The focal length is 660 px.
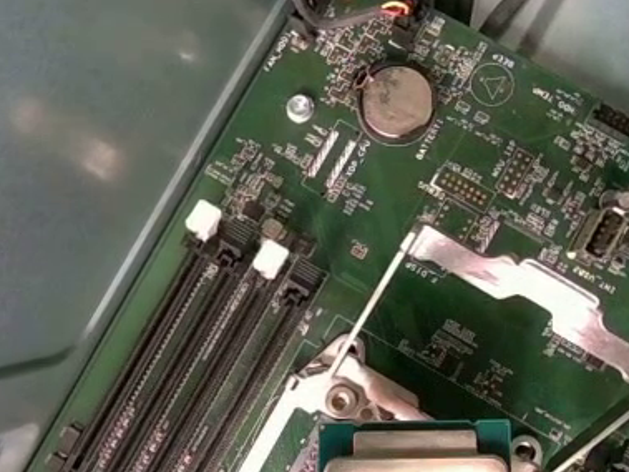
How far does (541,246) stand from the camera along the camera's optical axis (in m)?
0.18

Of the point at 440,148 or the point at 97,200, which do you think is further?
the point at 440,148

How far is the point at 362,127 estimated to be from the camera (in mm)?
186

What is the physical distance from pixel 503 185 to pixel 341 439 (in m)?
0.08

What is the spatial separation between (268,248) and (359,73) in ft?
0.18

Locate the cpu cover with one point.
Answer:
[533, 299]

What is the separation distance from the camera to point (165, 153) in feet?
0.57

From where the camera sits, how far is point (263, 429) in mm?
184

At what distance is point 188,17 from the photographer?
145 mm

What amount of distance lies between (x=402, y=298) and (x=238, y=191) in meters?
0.06

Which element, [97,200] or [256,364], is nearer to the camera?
[97,200]

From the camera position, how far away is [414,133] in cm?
18.1

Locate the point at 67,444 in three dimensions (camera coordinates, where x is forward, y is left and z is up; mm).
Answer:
(190, 70, -59)

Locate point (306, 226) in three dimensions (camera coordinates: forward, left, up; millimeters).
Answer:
(187, 2, 3)

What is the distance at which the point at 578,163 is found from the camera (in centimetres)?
17.8

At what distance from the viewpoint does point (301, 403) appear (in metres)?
0.18

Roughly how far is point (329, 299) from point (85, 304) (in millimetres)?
65
